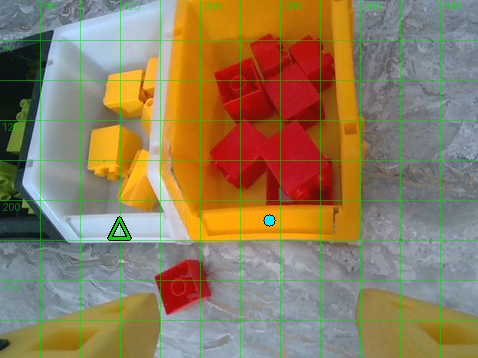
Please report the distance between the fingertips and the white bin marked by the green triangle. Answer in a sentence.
It's 18.6 cm.

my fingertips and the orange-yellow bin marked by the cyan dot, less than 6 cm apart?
no

